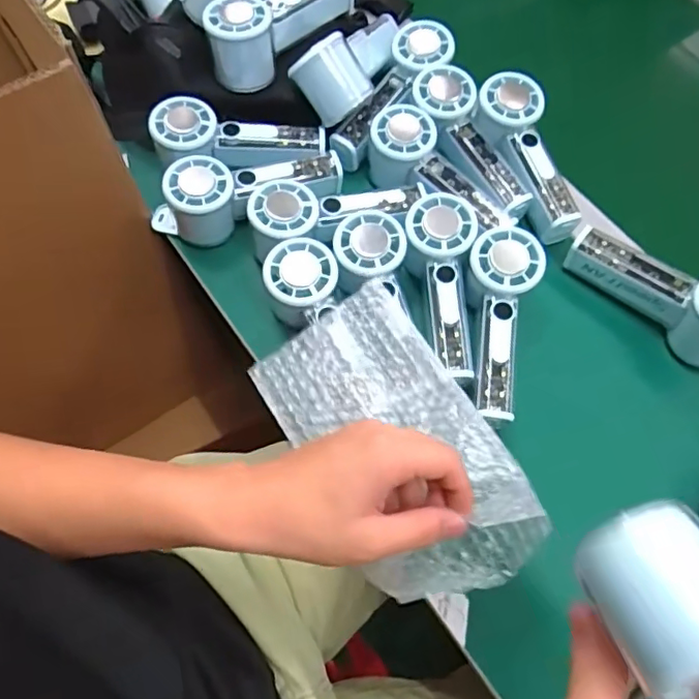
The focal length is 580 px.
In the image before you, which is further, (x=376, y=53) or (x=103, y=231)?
(x=376, y=53)

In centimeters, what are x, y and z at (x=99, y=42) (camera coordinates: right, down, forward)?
(-26.0, -31.9, 60.7)

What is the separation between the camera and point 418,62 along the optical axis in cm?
54.2

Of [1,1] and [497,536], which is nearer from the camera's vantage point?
[497,536]

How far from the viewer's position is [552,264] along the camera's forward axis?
1.712ft

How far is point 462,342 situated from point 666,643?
0.882ft

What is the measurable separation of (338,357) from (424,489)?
0.394 feet

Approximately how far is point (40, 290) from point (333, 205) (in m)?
0.265

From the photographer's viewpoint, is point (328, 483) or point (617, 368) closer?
point (328, 483)

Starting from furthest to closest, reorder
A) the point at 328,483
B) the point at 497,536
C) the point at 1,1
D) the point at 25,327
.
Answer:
1. the point at 1,1
2. the point at 25,327
3. the point at 497,536
4. the point at 328,483

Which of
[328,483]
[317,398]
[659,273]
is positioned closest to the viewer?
[328,483]

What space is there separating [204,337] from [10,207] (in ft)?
1.301

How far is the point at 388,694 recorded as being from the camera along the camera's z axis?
20.46 inches

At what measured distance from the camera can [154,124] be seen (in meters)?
0.511

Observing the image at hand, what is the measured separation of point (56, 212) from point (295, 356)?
0.737ft

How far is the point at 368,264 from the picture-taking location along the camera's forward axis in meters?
0.458

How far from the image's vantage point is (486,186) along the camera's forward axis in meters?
0.516

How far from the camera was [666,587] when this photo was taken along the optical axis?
0.218 metres

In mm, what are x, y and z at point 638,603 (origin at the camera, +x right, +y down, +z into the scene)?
(110, 96, 220)

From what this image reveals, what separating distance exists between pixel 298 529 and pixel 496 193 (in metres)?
0.348

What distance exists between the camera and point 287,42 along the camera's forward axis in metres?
0.543

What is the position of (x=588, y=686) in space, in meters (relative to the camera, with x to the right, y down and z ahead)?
(0.100, 0.141, 0.244)

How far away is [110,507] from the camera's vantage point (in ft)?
1.034
